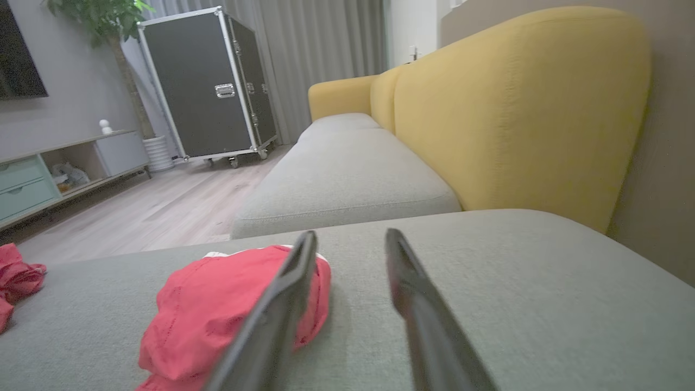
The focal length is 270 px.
### If I'm looking through this camera, how far away is the point at column 133, row 41?
282.2 cm

### Next, the distance between the point at column 133, row 41 and the point at column 54, row 83.
113.5 cm

### How far is the point at column 368, row 90 to the point at column 632, row 284?
259.8 cm

### From the camera, how far is the point at column 54, row 83?
206.1 cm

### Identify whichever of the point at column 595, row 338 and the point at column 368, row 90 lies farther from the camera.
the point at column 368, row 90

### Tell me which of the point at column 464, row 245 and the point at column 408, row 96 sits nearer to the lens.
the point at column 464, row 245

### How far is the point at column 632, row 284 from where the picture was taken?
25.8 cm

